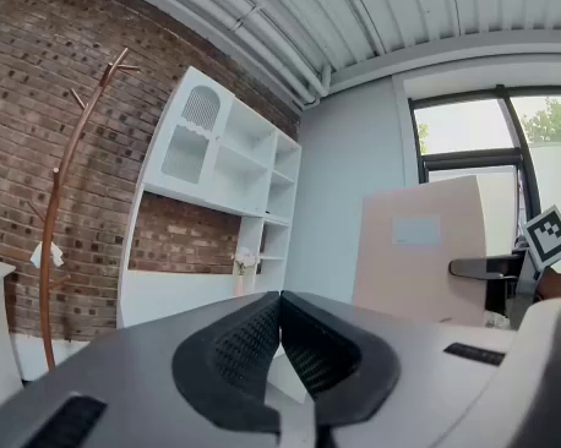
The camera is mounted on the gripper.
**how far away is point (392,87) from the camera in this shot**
Around 123.4 centimetres.

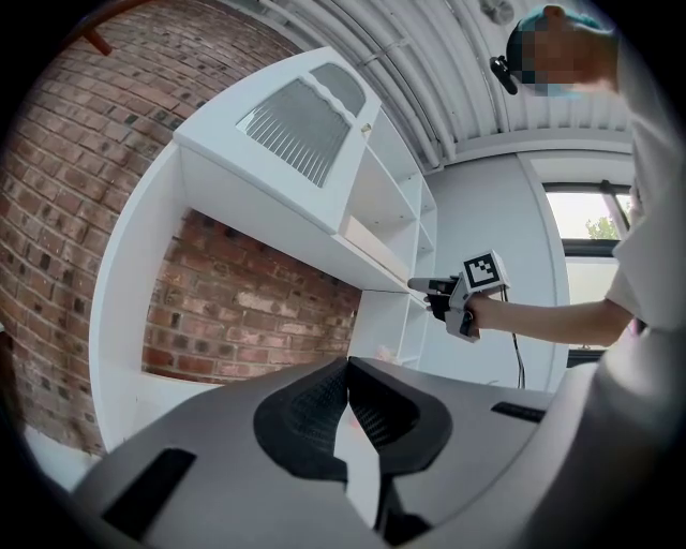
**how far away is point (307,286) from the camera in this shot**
Around 62.2 centimetres.

